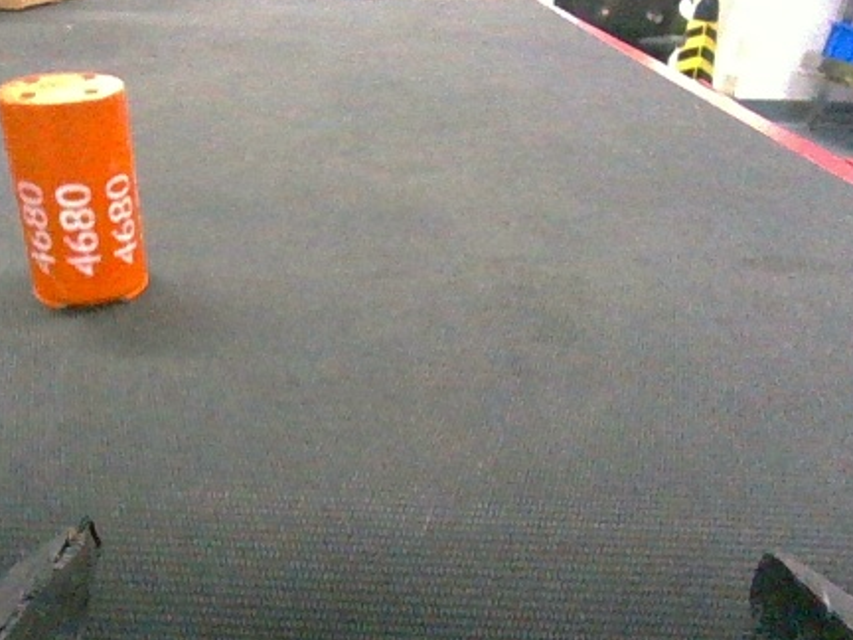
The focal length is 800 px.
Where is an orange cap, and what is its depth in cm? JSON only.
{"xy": [76, 188], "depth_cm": 28.6}
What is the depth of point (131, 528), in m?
0.215
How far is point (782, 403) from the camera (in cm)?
26.9
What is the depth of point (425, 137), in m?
0.568
